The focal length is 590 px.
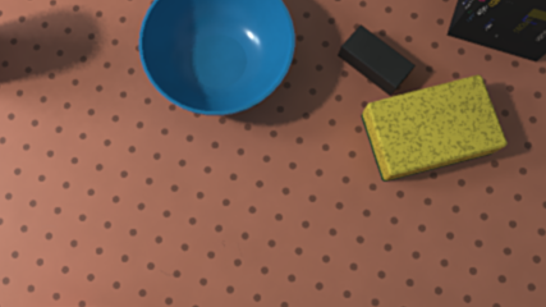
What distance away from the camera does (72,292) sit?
1.801ft

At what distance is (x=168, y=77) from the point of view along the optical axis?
1.930 ft

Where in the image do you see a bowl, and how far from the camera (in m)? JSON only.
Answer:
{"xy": [216, 42], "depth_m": 0.616}

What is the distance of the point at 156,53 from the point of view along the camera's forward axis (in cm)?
58.5

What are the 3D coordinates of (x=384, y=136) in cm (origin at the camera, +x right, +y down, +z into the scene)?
(10.1, -1.6, 57.0)

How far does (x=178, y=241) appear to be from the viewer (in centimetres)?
56.7

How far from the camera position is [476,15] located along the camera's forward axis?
0.586 metres

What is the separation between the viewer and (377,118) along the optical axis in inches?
22.58

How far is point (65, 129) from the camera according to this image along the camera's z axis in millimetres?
589

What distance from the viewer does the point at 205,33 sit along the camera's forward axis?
617 millimetres
